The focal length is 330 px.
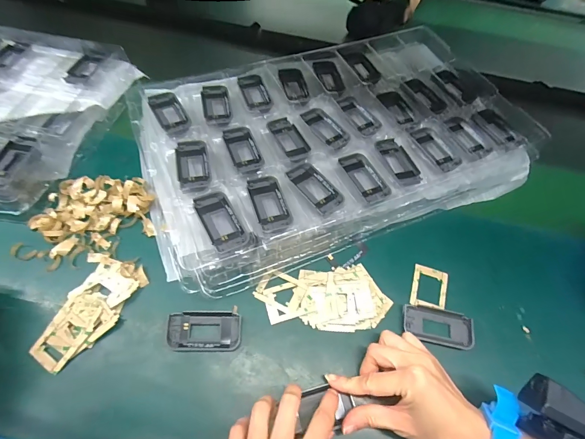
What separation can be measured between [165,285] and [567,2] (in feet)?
3.926

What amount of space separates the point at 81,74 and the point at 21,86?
0.084m

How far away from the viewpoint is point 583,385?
348 mm

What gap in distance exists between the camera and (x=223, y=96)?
1.535 ft

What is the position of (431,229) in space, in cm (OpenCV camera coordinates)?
(18.3, 1.3, 43.6)

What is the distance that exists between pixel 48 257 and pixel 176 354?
192mm

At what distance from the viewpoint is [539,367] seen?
1.170 ft

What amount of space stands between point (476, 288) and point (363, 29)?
0.549m

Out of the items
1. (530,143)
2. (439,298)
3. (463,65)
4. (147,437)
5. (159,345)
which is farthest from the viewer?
(463,65)

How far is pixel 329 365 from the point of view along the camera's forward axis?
13.55 inches

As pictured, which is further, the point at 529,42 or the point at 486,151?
the point at 529,42

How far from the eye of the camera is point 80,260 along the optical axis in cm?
38.2

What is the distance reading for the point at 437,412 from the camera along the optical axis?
0.913 ft

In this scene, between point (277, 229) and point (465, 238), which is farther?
point (465, 238)

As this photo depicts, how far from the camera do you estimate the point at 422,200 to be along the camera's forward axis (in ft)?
1.356

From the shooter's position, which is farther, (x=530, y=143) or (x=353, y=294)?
(x=530, y=143)

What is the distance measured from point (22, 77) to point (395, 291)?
604mm

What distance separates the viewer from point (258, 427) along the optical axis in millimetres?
272

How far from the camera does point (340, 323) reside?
0.358 metres

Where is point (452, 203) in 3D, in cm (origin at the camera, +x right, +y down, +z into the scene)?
(22.5, -2.3, 46.4)

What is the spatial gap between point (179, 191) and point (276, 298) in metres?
0.162

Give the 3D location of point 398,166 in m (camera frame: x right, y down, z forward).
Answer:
(0.137, -0.068, 0.428)

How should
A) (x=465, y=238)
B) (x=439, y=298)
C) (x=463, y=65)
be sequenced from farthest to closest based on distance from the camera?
(x=463, y=65)
(x=465, y=238)
(x=439, y=298)
